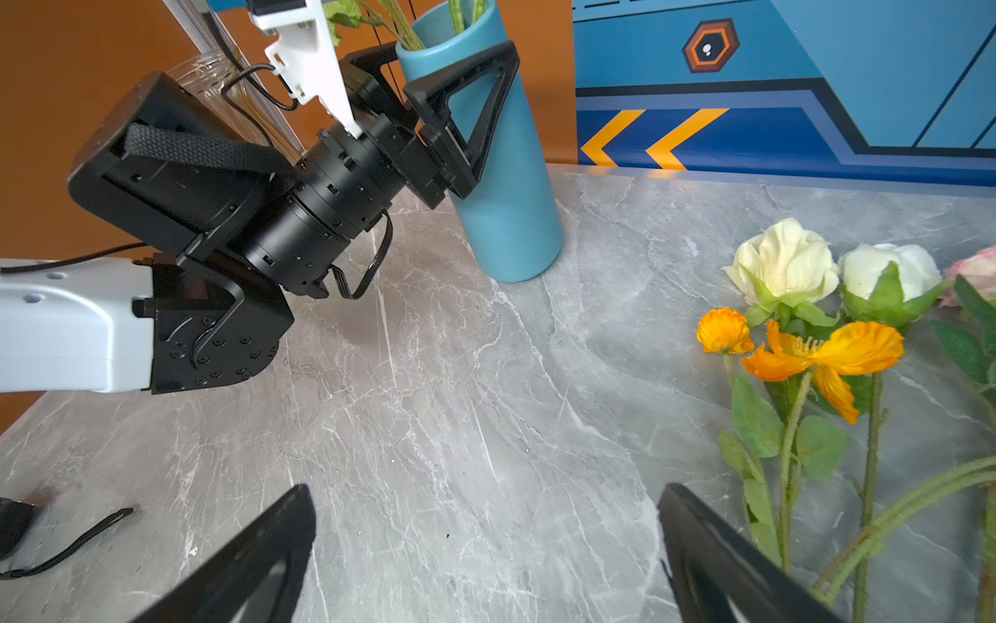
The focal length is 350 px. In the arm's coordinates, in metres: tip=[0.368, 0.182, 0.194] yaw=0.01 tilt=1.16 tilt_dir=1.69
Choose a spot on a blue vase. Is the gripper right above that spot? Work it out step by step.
Blue vase: at (510, 217)
Where the gripper would land: (550, 559)
Gap right in the image ≈ 0.001 m
Gap up in the image ≈ 0.225 m
Image right, in the arm's axes = (cos(yaw), sin(yaw)) = (cos(0.01), sin(0.01)) = (1.000, 0.010)
Image up, in the arm's axes = (-sin(yaw), cos(yaw)) = (-0.010, 1.000)
Move = gap right * image right + gap up * image up = 0.001 * (1.000, 0.010) + 0.225 * (-0.010, 1.000) = (-0.001, 0.225) m
Goal = tip + move = (0.368, 0.182) + (-0.001, 0.225) = (0.367, 0.407) m
Distance to move = sqrt((-0.001)^2 + 0.225^2) = 0.225 m
Lined up (within 0.02 m)? 0.225 >= 0.02, so no
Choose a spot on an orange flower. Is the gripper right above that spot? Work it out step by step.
Orange flower: at (724, 334)
Where the gripper would land: (550, 559)
Gap right in the image ≈ 0.148 m
Gap up in the image ≈ 0.125 m
Image right, in the arm's axes = (cos(yaw), sin(yaw)) = (cos(0.01), sin(0.01)) = (1.000, 0.010)
Image up, in the arm's axes = (-sin(yaw), cos(yaw)) = (-0.010, 1.000)
Move = gap right * image right + gap up * image up = 0.148 * (1.000, 0.010) + 0.125 * (-0.010, 1.000) = (0.147, 0.126) m
Goal = tip + move = (0.368, 0.182) + (0.147, 0.126) = (0.515, 0.308) m
Distance to move = sqrt(0.147^2 + 0.126^2) = 0.194 m
Lined up (within 0.02 m)? 0.194 >= 0.02, so no
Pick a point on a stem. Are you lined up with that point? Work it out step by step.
Stem: at (807, 377)
Where the gripper would land: (550, 559)
Gap right in the image ≈ 0.169 m
Gap up in the image ≈ 0.076 m
Image right, in the arm's axes = (cos(yaw), sin(yaw)) = (cos(0.01), sin(0.01)) = (1.000, 0.010)
Image up, in the arm's axes = (-sin(yaw), cos(yaw)) = (-0.010, 1.000)
Move = gap right * image right + gap up * image up = 0.169 * (1.000, 0.010) + 0.076 * (-0.010, 1.000) = (0.168, 0.078) m
Goal = tip + move = (0.368, 0.182) + (0.168, 0.078) = (0.536, 0.260) m
Distance to move = sqrt(0.168^2 + 0.078^2) = 0.185 m
Lined up (within 0.02 m)? 0.185 >= 0.02, so no
